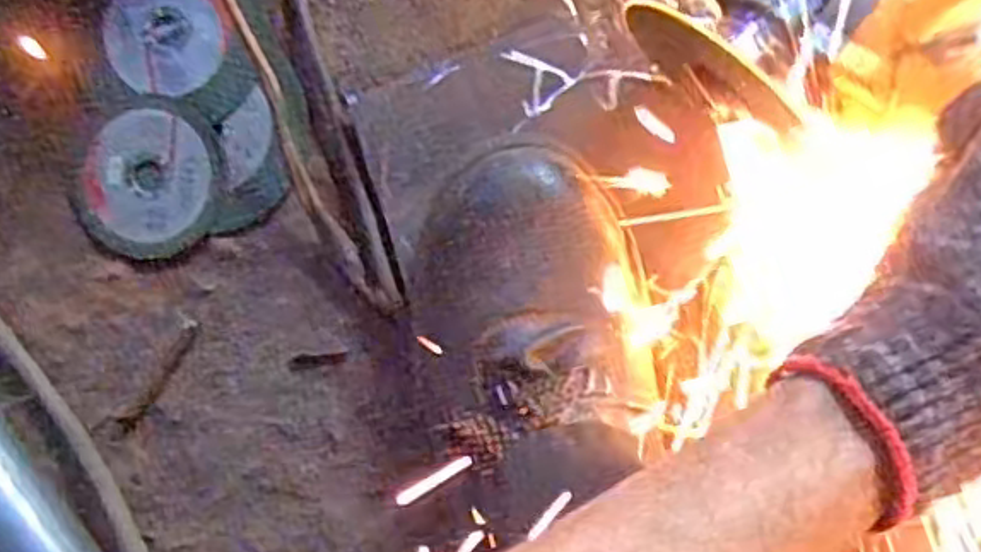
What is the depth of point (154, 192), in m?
0.505
